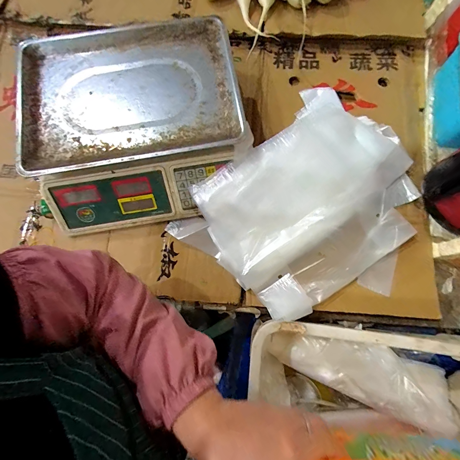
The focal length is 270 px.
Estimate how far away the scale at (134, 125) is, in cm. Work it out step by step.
Edges: (16, 134), (251, 134)
True size ~ 40.7 cm
Size in the image = 251 - 16 = 235 px
Distance = focal length * true size / size in the image = 270 * 40.7 / 235 = 46.8 cm
